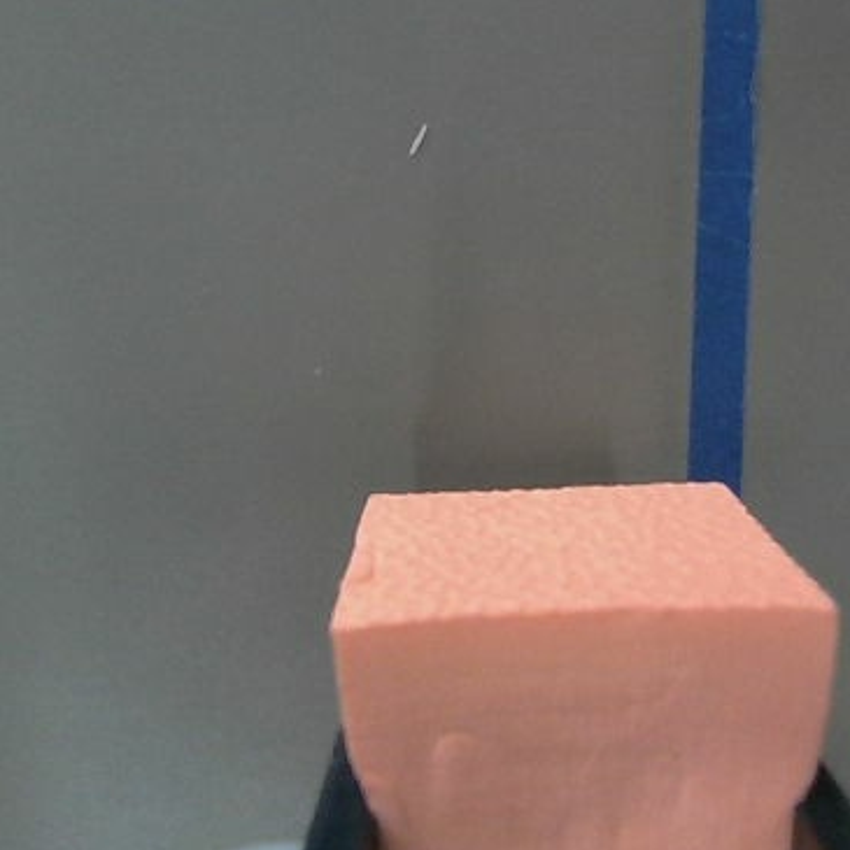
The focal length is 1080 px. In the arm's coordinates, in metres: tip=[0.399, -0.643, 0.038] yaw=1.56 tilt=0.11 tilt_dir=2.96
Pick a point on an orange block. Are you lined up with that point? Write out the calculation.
Orange block: at (588, 674)
Where the gripper would land: (567, 782)
Offset right in the image ~ 0.001 m
Offset up in the image ~ 0.023 m
Image right, in the arm's axes = (cos(yaw), sin(yaw)) = (cos(1.56), sin(1.56)) = (0.011, 1.000)
Image up, in the arm's axes = (-sin(yaw), cos(yaw)) = (-1.000, 0.011)
Move = offset right * image right + offset up * image up = 0.001 * (0.011, 1.000) + 0.023 * (-1.000, 0.011) = (-0.023, 0.001) m
Goal = tip + move = (0.399, -0.643) + (-0.023, 0.001) = (0.376, -0.642) m
Distance to move = sqrt((-0.023)**2 + 0.001**2) = 0.023 m
Lined up (within 0.02 m)? 0.023 >= 0.02, so no
